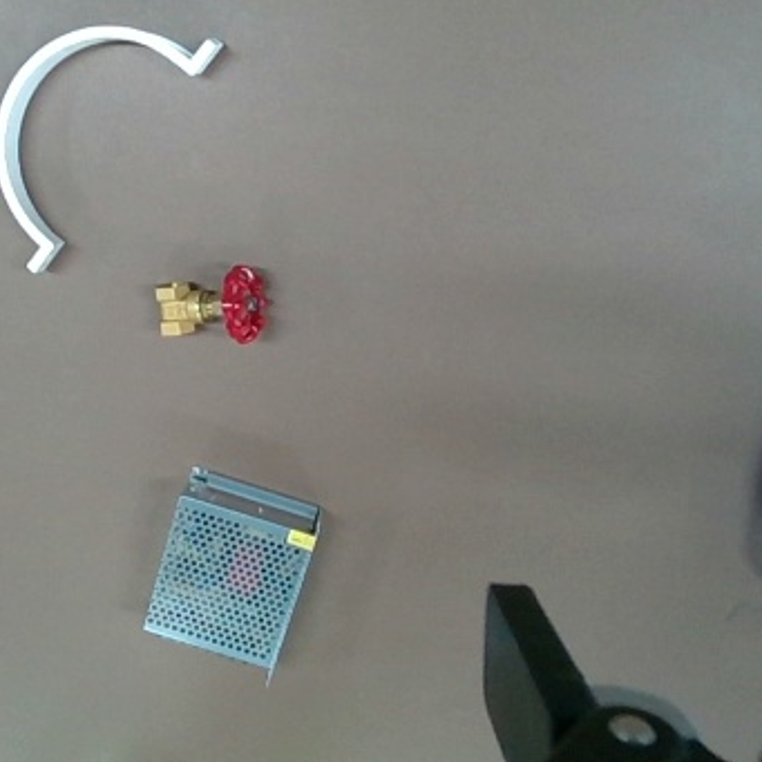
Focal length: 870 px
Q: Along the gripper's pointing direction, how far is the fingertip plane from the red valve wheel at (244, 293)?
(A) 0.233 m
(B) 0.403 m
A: B
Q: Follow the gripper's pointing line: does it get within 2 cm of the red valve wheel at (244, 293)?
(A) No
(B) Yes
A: A
